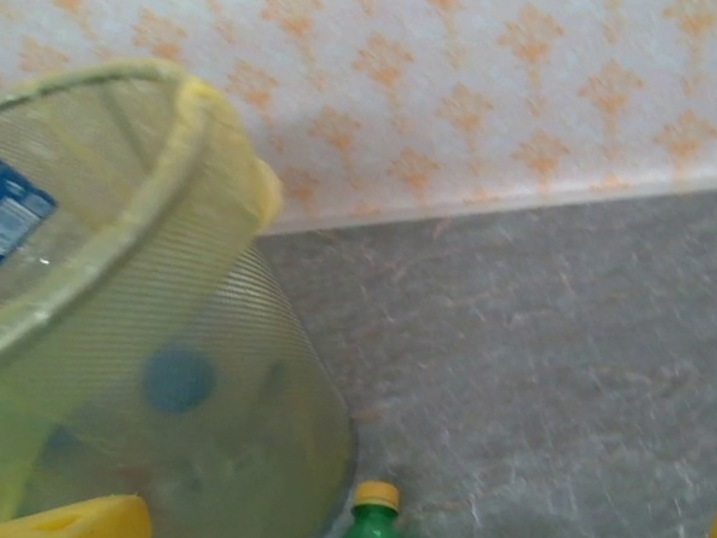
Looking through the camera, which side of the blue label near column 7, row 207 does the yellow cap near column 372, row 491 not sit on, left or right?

left

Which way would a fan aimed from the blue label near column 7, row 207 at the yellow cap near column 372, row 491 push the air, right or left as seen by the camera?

right

